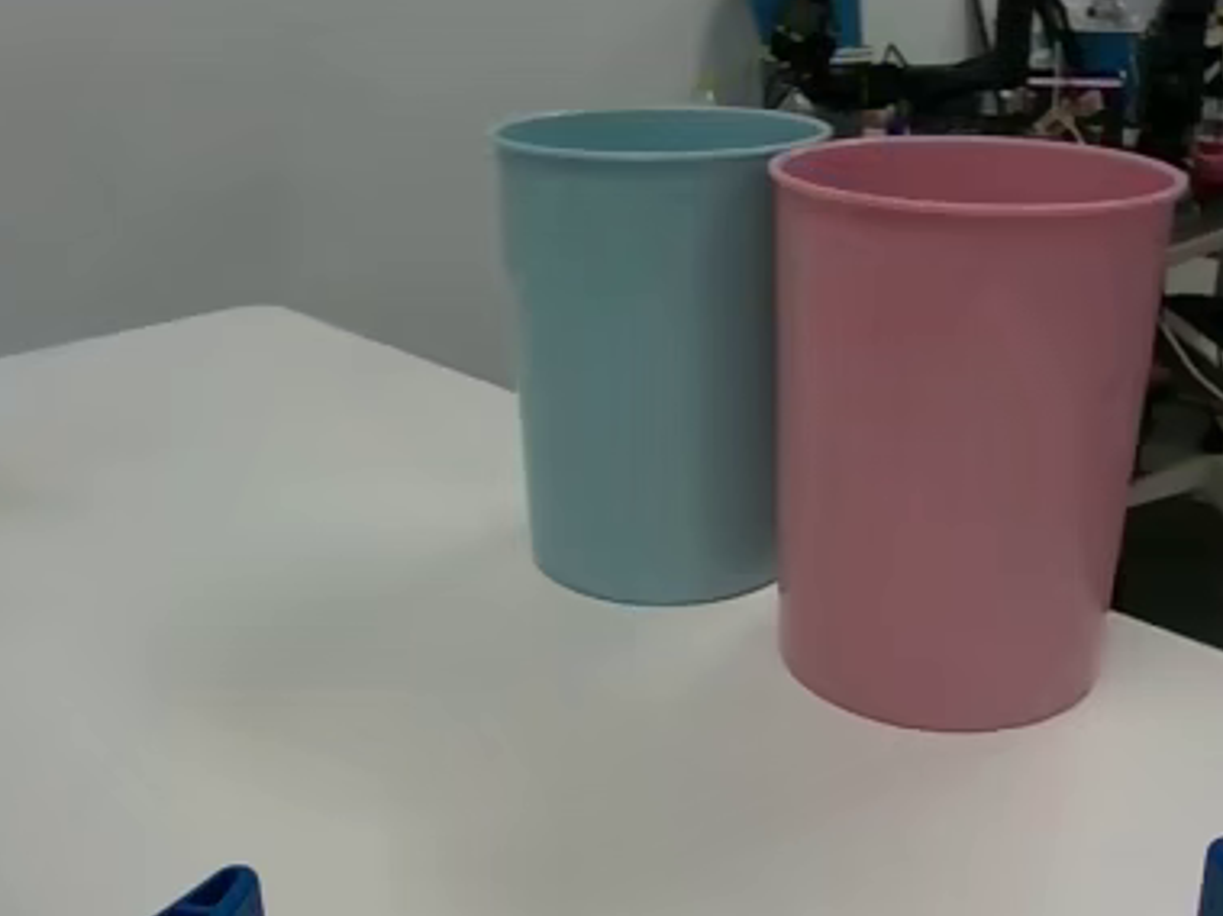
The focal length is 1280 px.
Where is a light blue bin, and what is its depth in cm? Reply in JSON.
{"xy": [640, 275], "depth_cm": 56.2}
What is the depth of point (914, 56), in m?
2.57
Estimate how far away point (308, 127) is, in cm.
166.9
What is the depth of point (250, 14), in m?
1.57
